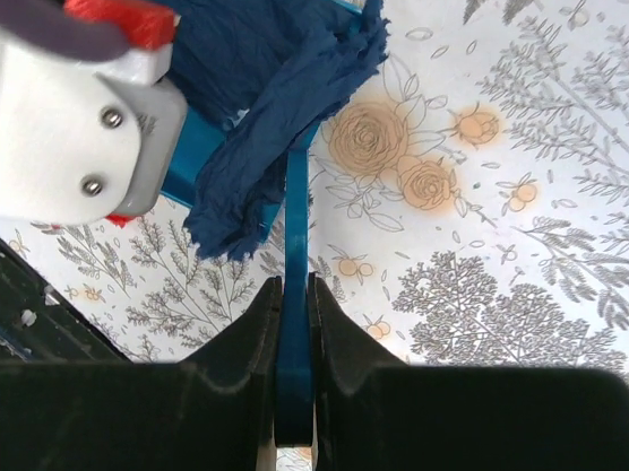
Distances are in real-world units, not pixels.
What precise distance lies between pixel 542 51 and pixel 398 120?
0.07 metres

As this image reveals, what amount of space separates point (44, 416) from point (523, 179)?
247 millimetres

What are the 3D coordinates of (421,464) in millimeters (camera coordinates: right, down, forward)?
(7, 15, 30)

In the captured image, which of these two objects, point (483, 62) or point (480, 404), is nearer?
point (480, 404)

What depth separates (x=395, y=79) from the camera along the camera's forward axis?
9.01 inches

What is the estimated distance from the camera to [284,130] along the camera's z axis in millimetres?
168

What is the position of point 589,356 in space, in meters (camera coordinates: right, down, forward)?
(0.163, 0.072, 0.268)

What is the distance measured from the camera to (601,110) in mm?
220

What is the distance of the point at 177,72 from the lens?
17.7 centimetres

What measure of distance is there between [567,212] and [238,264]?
0.19 metres

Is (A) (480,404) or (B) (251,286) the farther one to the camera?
(B) (251,286)

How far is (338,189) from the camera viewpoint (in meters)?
0.25

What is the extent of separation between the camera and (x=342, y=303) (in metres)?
0.28

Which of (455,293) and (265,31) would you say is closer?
(265,31)

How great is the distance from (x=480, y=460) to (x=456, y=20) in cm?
22.8

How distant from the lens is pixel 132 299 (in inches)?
11.98

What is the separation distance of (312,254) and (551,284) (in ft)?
0.45

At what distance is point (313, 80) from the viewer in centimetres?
16.3

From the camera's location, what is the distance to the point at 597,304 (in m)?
0.26

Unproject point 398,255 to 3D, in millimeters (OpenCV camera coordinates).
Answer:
(49, 12, 263)

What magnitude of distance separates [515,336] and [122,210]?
0.24 m

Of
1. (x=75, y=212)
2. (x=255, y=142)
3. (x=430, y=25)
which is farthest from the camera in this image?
(x=430, y=25)

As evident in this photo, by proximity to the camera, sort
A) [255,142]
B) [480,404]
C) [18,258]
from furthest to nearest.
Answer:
[18,258], [255,142], [480,404]
